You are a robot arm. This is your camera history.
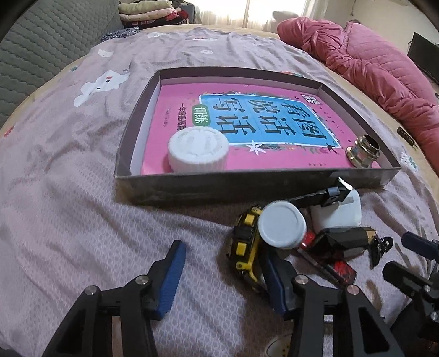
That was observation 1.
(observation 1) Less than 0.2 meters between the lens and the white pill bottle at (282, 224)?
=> yes
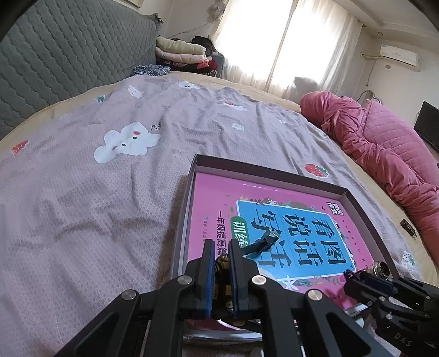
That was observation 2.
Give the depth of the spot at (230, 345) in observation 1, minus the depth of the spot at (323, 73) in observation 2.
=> -2.206 meters
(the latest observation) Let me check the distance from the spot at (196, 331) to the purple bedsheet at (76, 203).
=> 0.186 meters
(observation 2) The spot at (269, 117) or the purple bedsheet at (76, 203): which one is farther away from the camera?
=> the spot at (269, 117)
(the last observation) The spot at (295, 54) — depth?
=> 2.108 meters
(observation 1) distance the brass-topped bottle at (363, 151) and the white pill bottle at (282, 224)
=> 0.155 meters
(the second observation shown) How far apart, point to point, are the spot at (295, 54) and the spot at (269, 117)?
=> 2.411 meters
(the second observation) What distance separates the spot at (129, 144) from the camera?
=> 0.289 meters
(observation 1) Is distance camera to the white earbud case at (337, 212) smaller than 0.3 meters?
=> yes
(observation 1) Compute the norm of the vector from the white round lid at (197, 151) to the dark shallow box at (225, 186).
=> 0.037 meters
